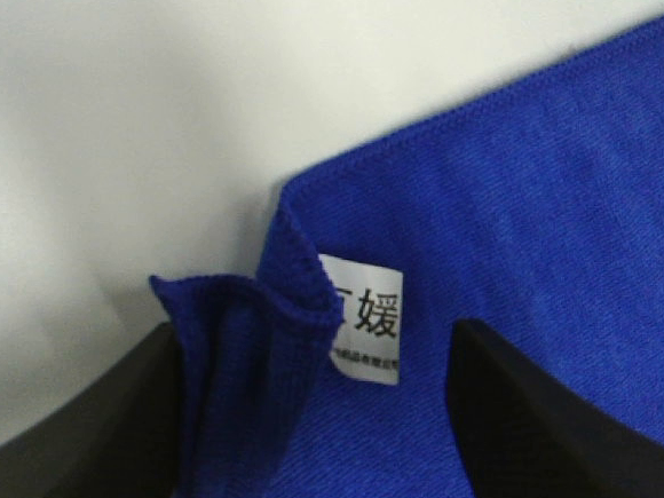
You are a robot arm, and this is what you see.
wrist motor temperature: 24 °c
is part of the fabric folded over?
yes, it is
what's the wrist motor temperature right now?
the wrist motor is at 24 °c.
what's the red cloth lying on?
the cloth is blue, not red; it's on a pale surface
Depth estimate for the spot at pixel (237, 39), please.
Approx. 12.3 cm.
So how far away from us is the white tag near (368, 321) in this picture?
Approx. 13.0 cm.
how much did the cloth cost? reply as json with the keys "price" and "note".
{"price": null, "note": "can't tell the price from a photo"}
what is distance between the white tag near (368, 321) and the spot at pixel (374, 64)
Approx. 6.1 cm.
